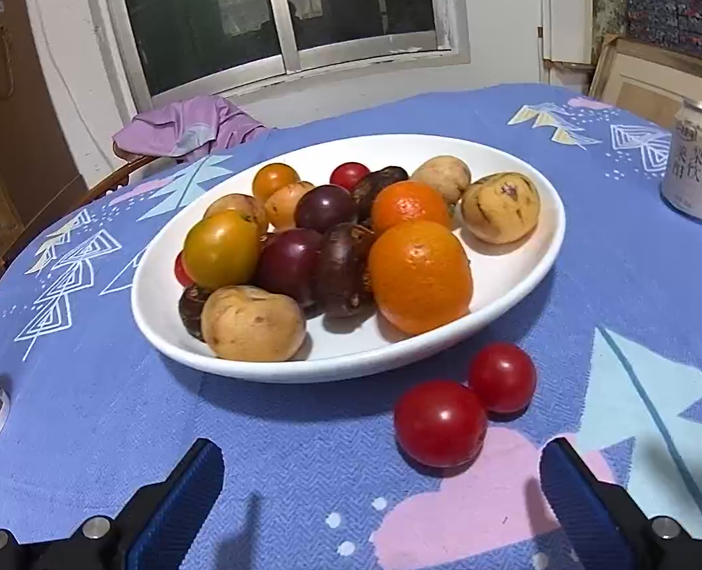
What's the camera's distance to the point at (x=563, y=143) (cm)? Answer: I'd estimate 35.7cm.
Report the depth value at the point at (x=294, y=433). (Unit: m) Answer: Roughly 0.159m.
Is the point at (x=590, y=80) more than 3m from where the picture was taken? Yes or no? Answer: No
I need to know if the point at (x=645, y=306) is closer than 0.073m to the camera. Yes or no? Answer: No
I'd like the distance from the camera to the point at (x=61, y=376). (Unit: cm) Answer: Around 22.0cm.
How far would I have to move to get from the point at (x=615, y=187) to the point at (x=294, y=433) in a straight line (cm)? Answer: About 31.2cm.
